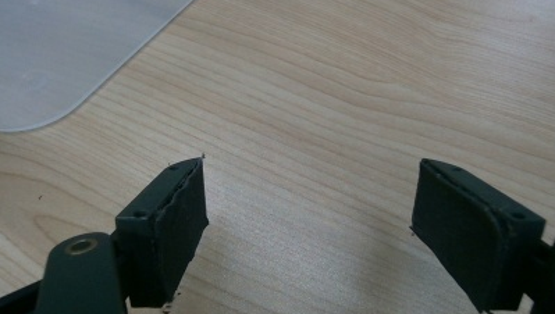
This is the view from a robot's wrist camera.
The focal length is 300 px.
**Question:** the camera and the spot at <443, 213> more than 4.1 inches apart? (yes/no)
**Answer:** no

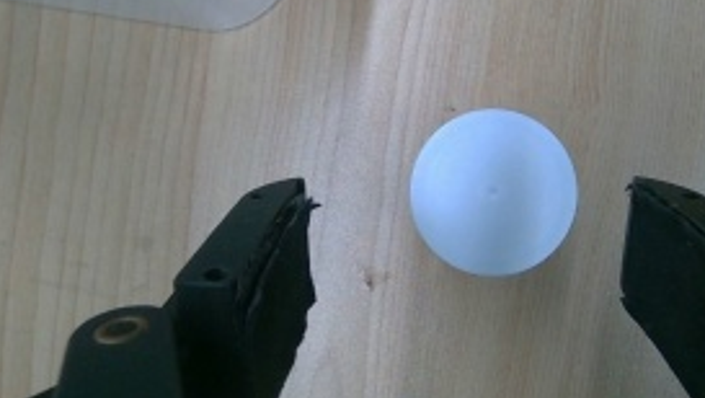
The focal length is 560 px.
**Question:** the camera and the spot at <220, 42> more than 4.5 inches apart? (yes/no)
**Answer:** yes

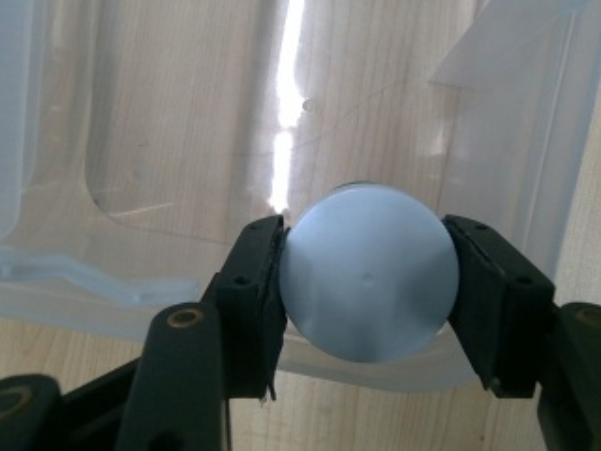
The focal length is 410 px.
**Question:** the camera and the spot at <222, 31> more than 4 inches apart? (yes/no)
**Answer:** yes

